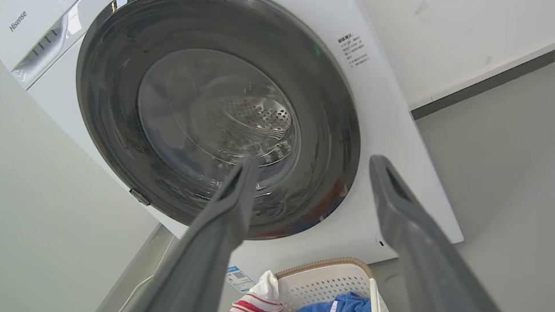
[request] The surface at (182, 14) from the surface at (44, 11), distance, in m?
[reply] Approximately 0.263 meters
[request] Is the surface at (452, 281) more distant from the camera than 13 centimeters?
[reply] Nope
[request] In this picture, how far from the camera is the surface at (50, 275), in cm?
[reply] Approximately 108.7 centimeters
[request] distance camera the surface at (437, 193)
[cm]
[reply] Approximately 50.1 centimeters
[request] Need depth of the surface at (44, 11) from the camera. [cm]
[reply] Approximately 47.2 centimeters
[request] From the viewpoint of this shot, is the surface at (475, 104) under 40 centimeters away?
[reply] Nope
